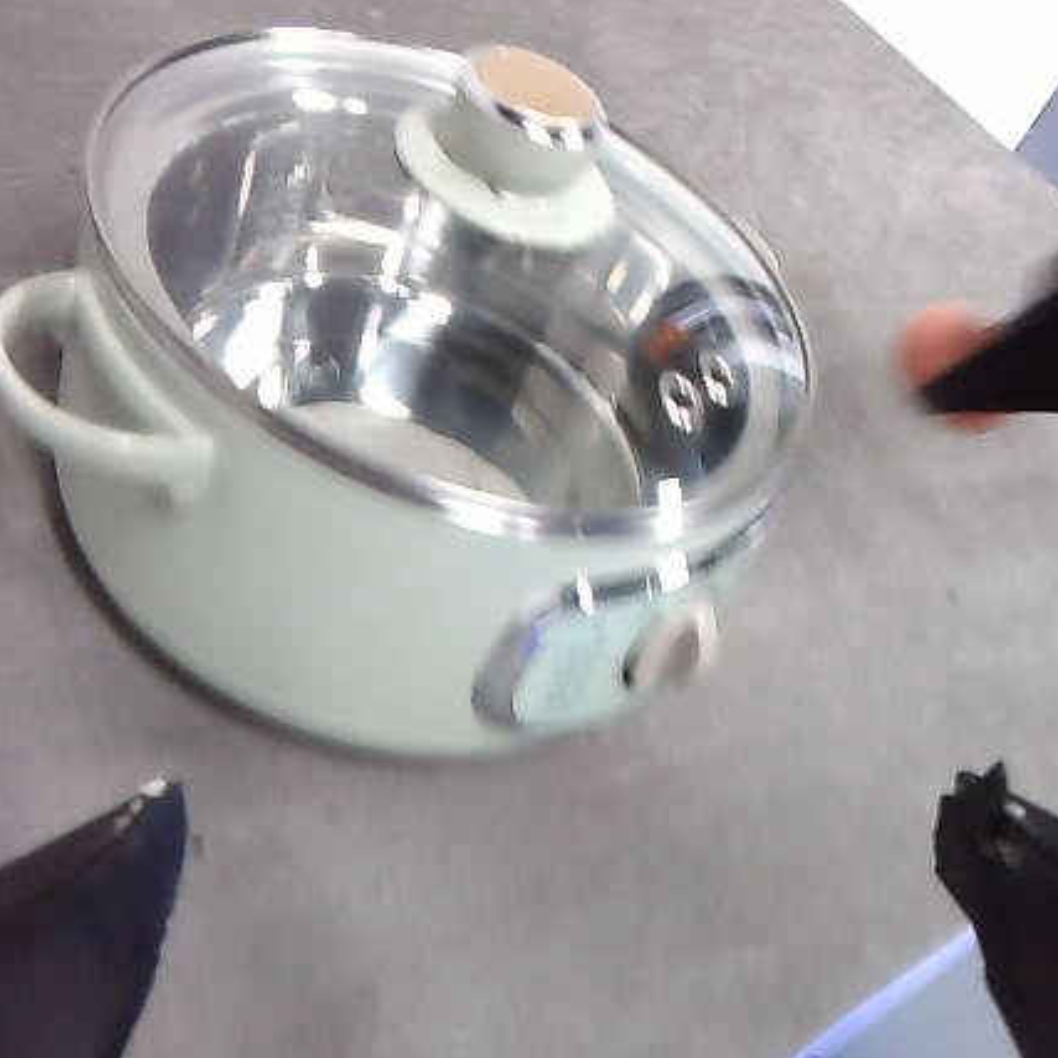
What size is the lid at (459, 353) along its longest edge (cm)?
23.9 cm.
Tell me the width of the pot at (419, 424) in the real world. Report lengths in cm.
21.6 cm.
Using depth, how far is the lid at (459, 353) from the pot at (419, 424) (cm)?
4.0 cm.
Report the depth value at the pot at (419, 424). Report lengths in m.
0.472 m.
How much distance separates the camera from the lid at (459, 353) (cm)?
44.8 cm.
